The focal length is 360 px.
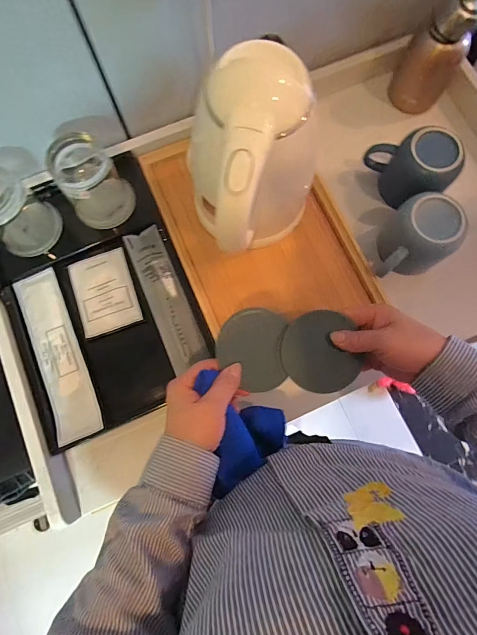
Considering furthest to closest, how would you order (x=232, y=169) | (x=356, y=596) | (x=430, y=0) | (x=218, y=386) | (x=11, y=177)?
(x=430, y=0) → (x=11, y=177) → (x=218, y=386) → (x=232, y=169) → (x=356, y=596)

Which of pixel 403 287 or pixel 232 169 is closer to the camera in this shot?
pixel 232 169

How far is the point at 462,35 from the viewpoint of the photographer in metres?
0.423

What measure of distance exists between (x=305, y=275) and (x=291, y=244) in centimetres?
4.6

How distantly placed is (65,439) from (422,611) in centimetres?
36.9

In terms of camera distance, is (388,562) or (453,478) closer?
(388,562)

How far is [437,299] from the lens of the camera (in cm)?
54.0

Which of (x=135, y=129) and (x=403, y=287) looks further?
(x=403, y=287)

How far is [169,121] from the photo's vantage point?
1.573 ft

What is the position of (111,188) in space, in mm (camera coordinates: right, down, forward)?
(-159, -161, 452)

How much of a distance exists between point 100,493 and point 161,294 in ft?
0.787

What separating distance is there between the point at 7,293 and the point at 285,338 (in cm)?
34.2

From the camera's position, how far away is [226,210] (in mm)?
308

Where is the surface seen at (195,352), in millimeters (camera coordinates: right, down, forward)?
(-52, 42, 436)

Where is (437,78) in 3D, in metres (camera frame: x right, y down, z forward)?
(0.262, -0.316, 0.476)

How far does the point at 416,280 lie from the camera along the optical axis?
0.549 metres

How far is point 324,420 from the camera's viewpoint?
1.165 m

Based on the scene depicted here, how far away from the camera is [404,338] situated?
31.6cm

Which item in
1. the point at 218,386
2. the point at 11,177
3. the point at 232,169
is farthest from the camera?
the point at 11,177

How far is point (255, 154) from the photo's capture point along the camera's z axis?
291mm

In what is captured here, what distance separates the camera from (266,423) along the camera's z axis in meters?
0.367

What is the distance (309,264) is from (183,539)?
339mm

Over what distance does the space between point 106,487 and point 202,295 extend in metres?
0.250
